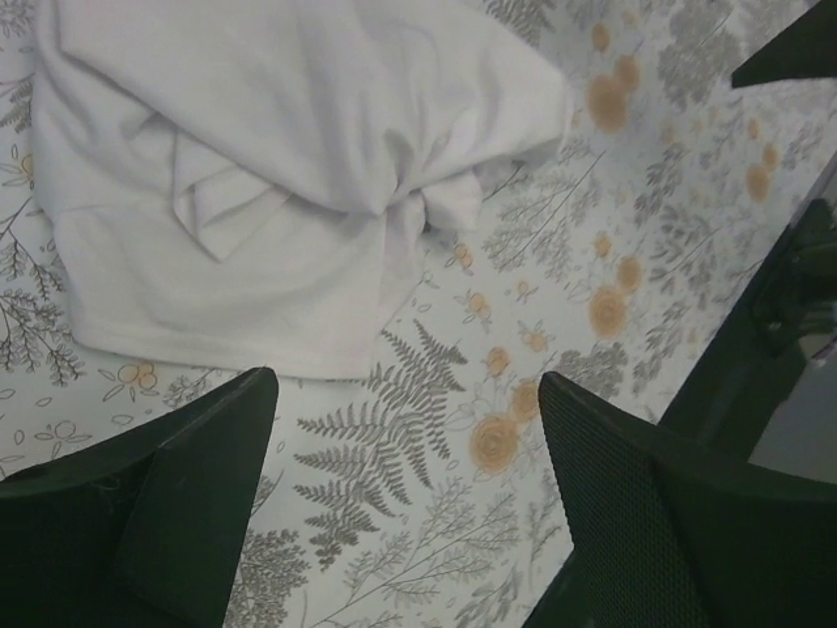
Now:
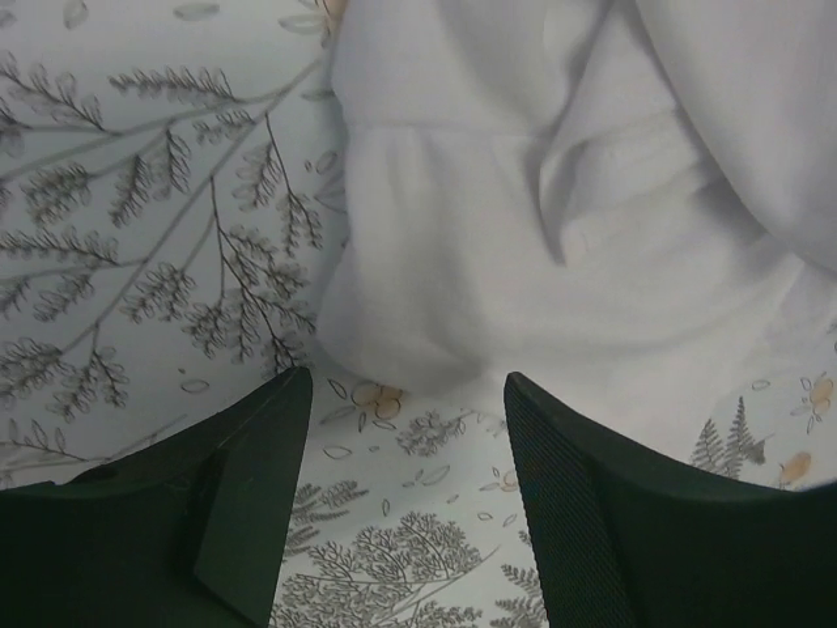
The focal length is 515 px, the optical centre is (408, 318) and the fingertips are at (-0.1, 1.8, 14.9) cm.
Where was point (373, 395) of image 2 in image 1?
[134, 373]
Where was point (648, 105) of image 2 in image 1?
[216, 166]
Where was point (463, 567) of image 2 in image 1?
[261, 493]
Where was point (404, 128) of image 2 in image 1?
[78, 211]
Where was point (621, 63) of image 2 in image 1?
[189, 151]
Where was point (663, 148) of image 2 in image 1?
[242, 183]
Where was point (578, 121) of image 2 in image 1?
[179, 181]
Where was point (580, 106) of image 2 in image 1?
[178, 175]
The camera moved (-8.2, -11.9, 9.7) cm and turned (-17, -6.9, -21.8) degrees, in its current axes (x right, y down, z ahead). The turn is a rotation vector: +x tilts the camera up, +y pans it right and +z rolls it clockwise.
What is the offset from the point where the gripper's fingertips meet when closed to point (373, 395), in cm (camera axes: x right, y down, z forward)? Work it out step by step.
In image 1: (134, 373)
Lens distortion: small
Corrected for the turn = (134, 373) rotated by (17, 6.9, 21.8) degrees = (227, 130)
Parallax in y = 130 - 395 = -265 px
Pixels from centre = 130 - 318 = -188 px
Depth = (focal length × move down - pixels from centre × move ahead) / parallax = (515 × (-11.9) - (-188) × 9.7) / (-265) = (-6128.5 - (-1823.6)) / (-265) = -4304.9 / (-265) = 16.2 cm
Right of the camera = (x - centre x) × depth / focal length = (373 - 408) × 16.2 / 515 = -1.1 cm
Down from the camera = (y - centre y) × depth / focal length = (395 - 318) × 16.2 / 515 = 2.4 cm
From the fingertips = (right, down, depth) - fingertips = (-1.1, 2.4, 16.2) - (-0.1, 1.8, 14.9) = (-1.0, 0.6, 1.3) cm
Between the fingers? maybe
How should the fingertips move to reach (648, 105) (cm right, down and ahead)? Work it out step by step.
In image 1: (216, 166)
Lens distortion: small
Corrected for the turn = (216, 166) rotated by (17, 6.9, 21.8) degrees = (367, -71)
Parallax in x = 367 - 648 = -281 px
Pixels from centre = 367 - 408 = -41 px
Depth = (focal length × move right - pixels from centre × move ahead) / parallax = (515 × (-8.2) - (-41) × 9.7) / (-281) = (-4223 - (-397.7)) / (-281) = -3825.3 / (-281) = 13.6 cm
Right of the camera = (x - centre x) × depth / focal length = (648 - 408) × 13.6 / 515 = 6.3 cm
Down from the camera = (y - centre y) × depth / focal length = (105 - 318) × 13.6 / 515 = -5.6 cm
From the fingertips = (right, down, depth) - fingertips = (6.3, -5.6, 13.6) - (-0.1, 1.8, 14.9) = (6.4, -7.4, -1.3) cm
Between the fingers? no
